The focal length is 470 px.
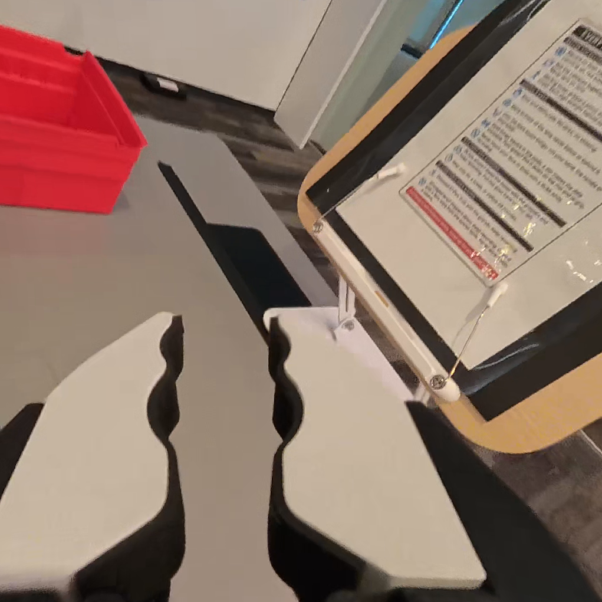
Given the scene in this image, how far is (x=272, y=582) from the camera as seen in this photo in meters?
0.338

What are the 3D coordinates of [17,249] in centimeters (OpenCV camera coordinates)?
(-28.2, -5.0, 43.8)

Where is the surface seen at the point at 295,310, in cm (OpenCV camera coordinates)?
(-1.4, 1.6, 61.6)

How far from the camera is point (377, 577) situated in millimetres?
63

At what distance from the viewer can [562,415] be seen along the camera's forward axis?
368mm

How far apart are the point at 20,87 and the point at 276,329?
2.081 ft

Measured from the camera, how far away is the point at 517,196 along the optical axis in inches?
16.51

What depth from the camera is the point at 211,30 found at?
10.068ft

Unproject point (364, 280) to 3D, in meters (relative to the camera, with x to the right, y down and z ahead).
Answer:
(0.052, -0.015, 0.446)

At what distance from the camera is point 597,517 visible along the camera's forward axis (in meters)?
2.045

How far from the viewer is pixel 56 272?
44.5 cm

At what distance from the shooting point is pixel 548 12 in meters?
0.442

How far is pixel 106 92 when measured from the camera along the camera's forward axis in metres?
0.572
